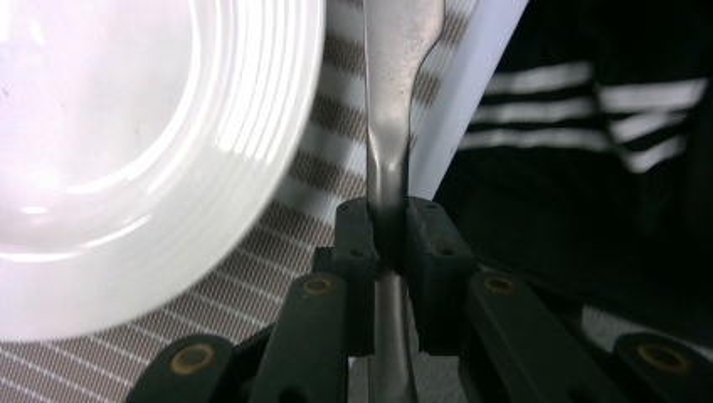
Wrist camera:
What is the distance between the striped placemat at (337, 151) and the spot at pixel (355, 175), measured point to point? ~0.4 inches
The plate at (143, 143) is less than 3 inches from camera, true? no
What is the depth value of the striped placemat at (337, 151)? 5.4 inches or so.
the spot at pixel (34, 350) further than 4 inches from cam yes
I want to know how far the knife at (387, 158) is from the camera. That's 3.8 inches.
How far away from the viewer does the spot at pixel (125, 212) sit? About 5.1 inches.
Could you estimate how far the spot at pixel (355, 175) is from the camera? About 5.5 inches.
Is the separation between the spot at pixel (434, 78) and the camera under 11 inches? yes
